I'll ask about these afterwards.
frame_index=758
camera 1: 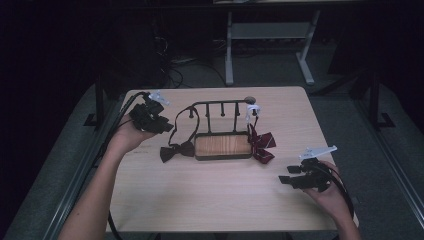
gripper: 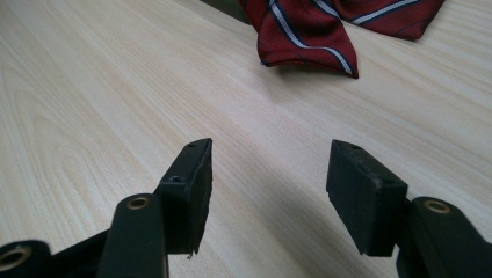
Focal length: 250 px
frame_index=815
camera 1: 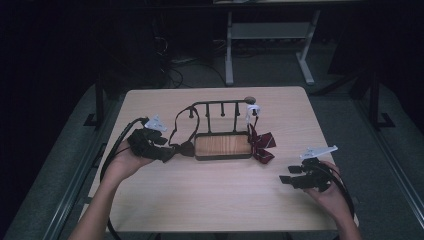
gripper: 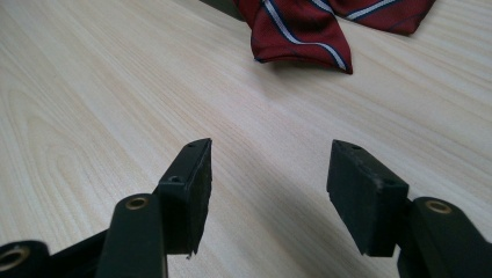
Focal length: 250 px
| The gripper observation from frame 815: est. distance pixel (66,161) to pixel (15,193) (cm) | 3.7 |
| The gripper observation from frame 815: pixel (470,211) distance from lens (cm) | 11.4 |
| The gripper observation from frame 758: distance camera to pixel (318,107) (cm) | 15.2 |
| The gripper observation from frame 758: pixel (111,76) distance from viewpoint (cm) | 19.5 |
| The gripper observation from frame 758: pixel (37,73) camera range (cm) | 21.3 |
